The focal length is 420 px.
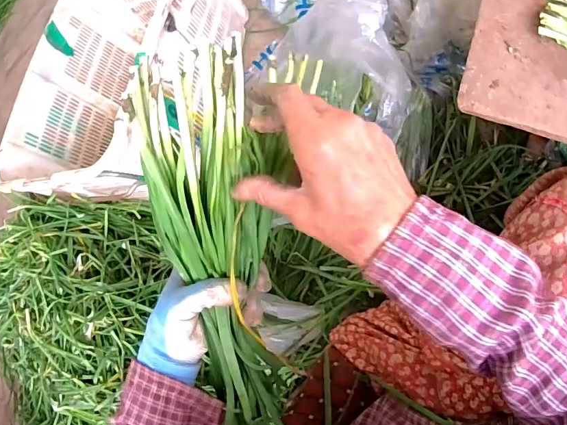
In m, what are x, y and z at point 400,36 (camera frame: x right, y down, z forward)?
(0.248, -0.386, 0.831)

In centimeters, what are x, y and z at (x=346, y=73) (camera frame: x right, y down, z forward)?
(8.9, -20.1, 58.0)

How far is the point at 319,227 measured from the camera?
253 mm

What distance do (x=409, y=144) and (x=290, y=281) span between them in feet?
1.105

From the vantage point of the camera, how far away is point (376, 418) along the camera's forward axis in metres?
0.418

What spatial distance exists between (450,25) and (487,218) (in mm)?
345

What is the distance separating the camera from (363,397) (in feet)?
1.562

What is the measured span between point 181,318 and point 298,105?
0.191m

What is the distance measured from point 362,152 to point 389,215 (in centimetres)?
4.1

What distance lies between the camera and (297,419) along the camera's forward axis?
46.4 cm

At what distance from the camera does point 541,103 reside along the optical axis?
1.217ft

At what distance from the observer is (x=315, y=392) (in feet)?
1.581

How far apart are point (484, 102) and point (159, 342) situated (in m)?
0.393

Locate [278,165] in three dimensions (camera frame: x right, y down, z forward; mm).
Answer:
(-4, -33, 298)

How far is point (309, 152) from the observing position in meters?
0.245

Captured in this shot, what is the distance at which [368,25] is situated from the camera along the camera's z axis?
462 mm

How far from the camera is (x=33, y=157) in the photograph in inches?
35.18
